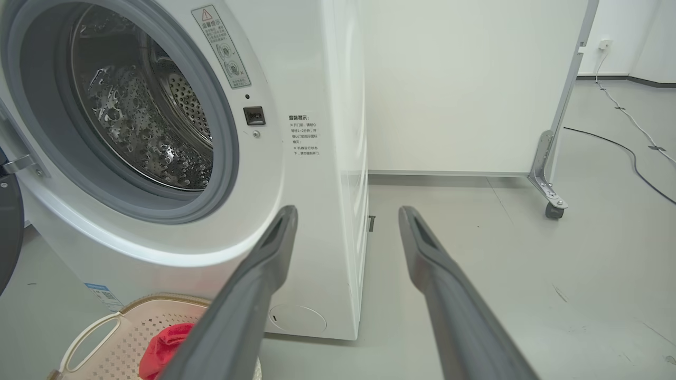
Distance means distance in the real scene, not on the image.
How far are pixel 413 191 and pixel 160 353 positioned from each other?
765 mm

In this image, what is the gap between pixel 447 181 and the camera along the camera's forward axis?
90.3 cm

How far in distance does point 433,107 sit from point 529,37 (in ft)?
0.863

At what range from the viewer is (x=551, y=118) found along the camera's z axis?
0.699 metres

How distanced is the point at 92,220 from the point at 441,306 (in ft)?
1.629

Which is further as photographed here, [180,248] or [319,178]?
[180,248]

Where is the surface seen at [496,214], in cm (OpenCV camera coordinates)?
(45.7, 0.6, 74.0)

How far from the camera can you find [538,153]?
756 millimetres

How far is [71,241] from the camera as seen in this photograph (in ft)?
1.292

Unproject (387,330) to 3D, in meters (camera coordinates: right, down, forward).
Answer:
(0.094, 0.219, 0.478)

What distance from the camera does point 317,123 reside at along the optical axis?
234 mm

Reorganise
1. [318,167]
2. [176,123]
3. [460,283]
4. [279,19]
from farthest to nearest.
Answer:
[176,123] → [318,167] → [279,19] → [460,283]

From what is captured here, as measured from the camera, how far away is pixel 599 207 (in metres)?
0.721

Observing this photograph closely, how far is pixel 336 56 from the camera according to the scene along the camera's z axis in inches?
8.61

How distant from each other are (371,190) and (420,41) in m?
0.444

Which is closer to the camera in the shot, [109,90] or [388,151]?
[109,90]

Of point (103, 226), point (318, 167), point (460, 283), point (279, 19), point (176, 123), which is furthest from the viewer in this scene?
point (176, 123)

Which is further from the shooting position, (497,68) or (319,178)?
(497,68)

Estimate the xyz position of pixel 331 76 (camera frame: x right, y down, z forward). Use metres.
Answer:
(-0.004, -0.113, 0.217)

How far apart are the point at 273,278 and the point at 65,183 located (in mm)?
450

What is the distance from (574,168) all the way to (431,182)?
537 mm

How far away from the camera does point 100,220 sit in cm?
37.5

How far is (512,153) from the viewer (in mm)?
767
